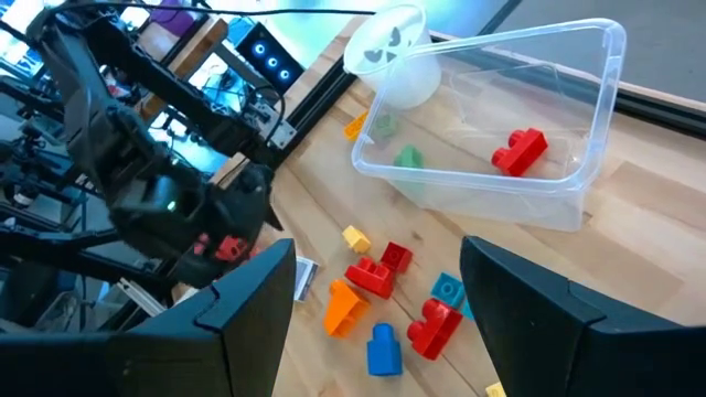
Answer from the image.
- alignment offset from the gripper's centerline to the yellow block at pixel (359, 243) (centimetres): right: 0.1, down: 19.5
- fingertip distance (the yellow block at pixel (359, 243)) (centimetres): 42.7
